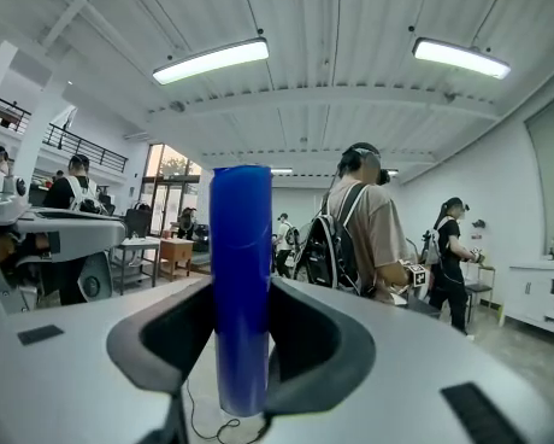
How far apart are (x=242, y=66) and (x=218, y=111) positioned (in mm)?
707

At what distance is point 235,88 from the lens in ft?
6.035

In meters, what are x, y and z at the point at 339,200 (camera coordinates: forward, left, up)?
(0.778, -0.268, 0.085)

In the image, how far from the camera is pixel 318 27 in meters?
1.043

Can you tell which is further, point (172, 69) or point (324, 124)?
point (324, 124)

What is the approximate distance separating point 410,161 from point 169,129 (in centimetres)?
483.8

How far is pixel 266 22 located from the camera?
3.263 feet

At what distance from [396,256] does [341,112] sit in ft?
8.015

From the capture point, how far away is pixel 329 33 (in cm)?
109.7

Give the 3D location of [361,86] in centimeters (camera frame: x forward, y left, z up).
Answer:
(173.4, -107.0, 153.3)

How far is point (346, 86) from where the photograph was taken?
5.777 ft

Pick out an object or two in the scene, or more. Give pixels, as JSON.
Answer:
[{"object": "blue bottle", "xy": [240, 275]}]

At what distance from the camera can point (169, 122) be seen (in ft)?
7.490

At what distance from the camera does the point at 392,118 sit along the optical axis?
2.338 meters

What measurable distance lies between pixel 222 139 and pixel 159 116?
1280mm

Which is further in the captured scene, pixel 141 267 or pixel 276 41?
pixel 141 267

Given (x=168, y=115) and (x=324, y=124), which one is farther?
(x=324, y=124)

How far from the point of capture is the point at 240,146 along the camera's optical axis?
3.536 meters
